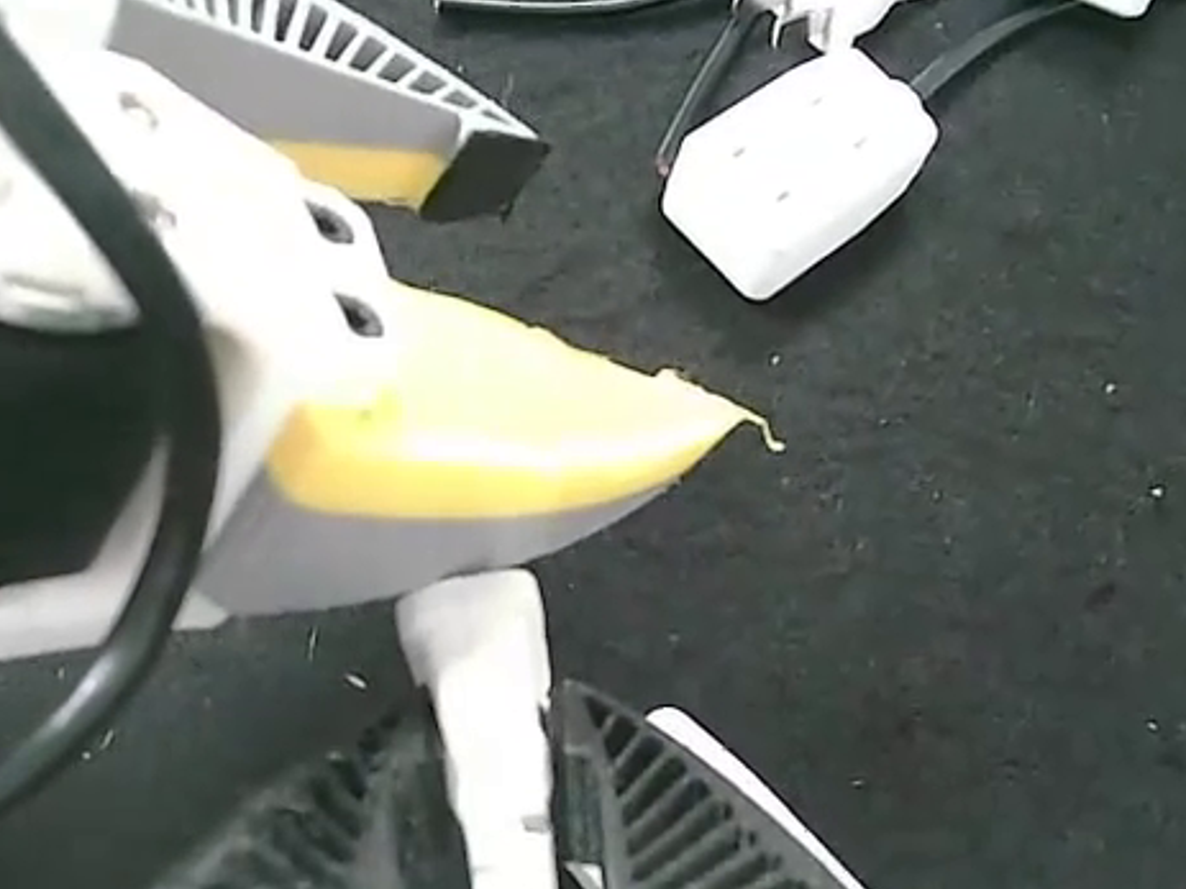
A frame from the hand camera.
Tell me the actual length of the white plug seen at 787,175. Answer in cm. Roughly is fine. roughly 5 centimetres
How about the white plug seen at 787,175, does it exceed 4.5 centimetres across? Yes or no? no
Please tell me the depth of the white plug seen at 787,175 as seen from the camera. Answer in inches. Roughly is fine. roughly 8 inches
